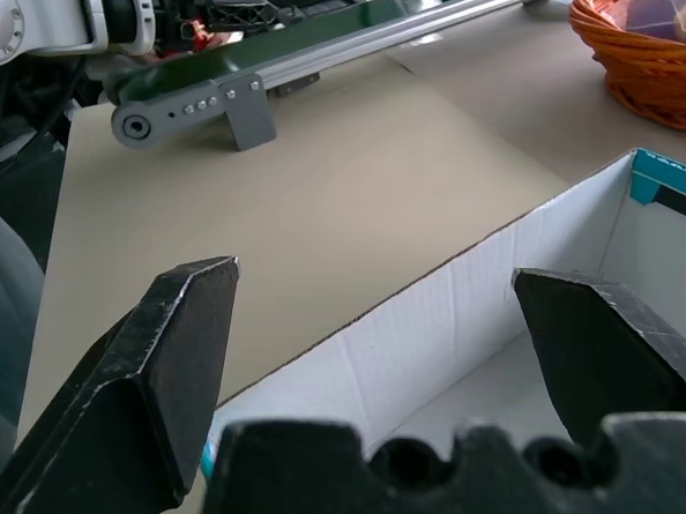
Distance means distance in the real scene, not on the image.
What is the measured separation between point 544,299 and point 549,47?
50.8 centimetres

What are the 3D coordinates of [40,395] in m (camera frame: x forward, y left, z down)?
(0.258, 0.171, 0.079)

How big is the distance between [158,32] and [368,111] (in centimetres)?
19.6

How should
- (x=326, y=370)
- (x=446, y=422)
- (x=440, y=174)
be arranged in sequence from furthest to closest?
(x=440, y=174)
(x=446, y=422)
(x=326, y=370)

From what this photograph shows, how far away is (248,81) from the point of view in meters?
0.384

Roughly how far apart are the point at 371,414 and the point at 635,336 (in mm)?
141

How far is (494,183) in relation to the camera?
0.328 metres

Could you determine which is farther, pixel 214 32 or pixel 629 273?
pixel 214 32

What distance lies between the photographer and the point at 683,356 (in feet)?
0.202

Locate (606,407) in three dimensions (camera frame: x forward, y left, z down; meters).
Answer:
(0.071, -0.041, 0.023)

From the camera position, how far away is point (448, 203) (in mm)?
319

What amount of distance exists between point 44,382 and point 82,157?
29.9cm

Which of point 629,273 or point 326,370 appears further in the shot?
point 629,273

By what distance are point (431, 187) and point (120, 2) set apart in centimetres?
25.8

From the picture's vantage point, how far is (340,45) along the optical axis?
0.412 m

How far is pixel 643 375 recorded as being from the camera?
0.208 ft

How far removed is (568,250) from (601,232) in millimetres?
23

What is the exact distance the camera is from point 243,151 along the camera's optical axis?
42.8cm

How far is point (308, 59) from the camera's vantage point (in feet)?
1.322

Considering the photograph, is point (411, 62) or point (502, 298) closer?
point (502, 298)

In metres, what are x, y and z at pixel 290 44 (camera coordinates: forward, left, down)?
(0.410, 0.047, -0.192)

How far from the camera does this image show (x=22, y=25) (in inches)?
11.22

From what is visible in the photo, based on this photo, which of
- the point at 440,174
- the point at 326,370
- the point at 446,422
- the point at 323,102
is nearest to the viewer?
the point at 326,370
